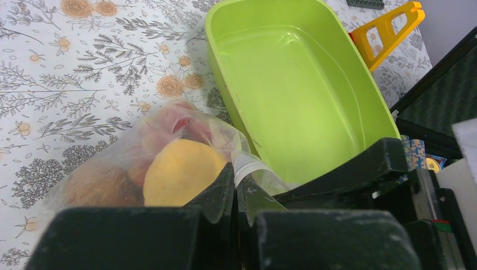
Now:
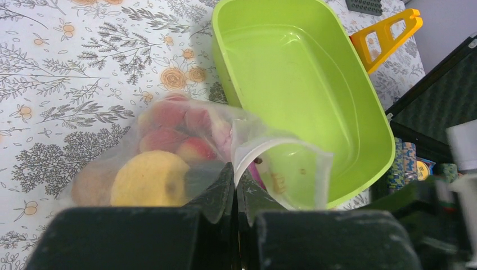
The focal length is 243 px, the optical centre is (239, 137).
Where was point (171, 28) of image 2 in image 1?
[166, 36]
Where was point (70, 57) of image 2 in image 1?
[66, 71]
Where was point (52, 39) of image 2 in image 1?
[48, 55]
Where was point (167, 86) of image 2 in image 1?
[164, 94]
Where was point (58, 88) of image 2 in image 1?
[55, 102]
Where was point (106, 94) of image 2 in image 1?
[102, 106]
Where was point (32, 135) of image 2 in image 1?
[31, 151]
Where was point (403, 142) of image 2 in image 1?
[411, 139]
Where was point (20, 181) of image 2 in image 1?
[20, 198]
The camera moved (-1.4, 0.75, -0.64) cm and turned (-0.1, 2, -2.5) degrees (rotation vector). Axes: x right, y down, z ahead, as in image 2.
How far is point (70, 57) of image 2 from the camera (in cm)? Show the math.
Match in image 1: (66, 71)
Lens distortion: small
With the camera's turn undone = (66, 71) rotated by (0.1, -2, 2.5) degrees = (56, 61)
Parallax in x = 56 − 70 = -14 px
Pixels from centre = 56 − 239 = -183 px
Depth = (focal length × move right − pixels from centre × move ahead) ÷ parallax = (243 × (-1.4) − (-183) × (-0.64)) ÷ (-14) = (-340.2 − 117.12) ÷ (-14) = -457.32 ÷ (-14) = 32.7 cm
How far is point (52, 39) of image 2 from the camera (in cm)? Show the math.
Match in image 1: (48, 55)
Lens distortion: small
With the camera's turn undone = (48, 55) rotated by (0.1, -2, 2.5) degrees = (38, 43)
Parallax in x = 38 − 52 = -14 px
Pixels from centre = 38 − 239 = -201 px
Depth = (focal length × move right − pixels from centre × move ahead) ÷ parallax = (243 × (-1.4) − (-201) × (-0.64)) ÷ (-14) = (-340.2 − 128.64) ÷ (-14) = -468.84 ÷ (-14) = 33.5 cm
